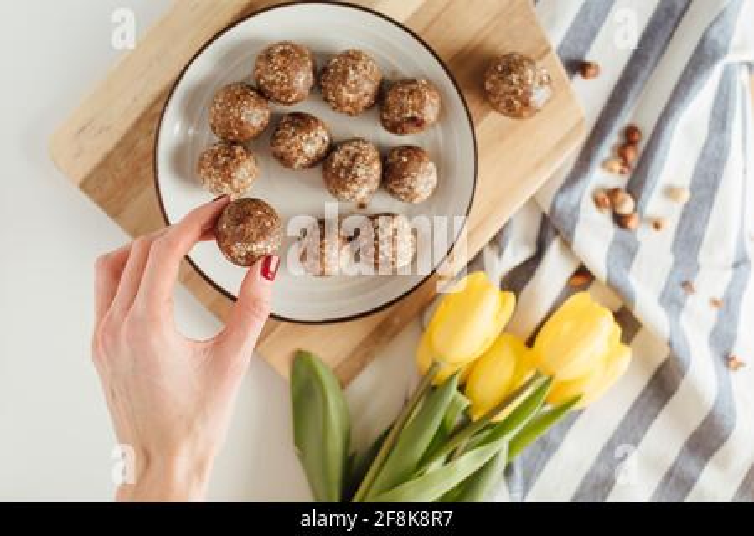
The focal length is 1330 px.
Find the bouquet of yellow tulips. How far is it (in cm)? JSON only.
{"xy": [459, 399], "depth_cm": 76.0}
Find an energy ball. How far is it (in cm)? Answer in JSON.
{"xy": [516, 86], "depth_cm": 73.8}
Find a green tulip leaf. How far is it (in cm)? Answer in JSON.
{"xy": [320, 426], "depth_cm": 78.4}
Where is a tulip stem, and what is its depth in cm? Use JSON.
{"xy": [396, 432], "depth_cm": 76.7}
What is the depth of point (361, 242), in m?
0.749
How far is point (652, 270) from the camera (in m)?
0.801
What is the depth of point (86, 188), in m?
0.767
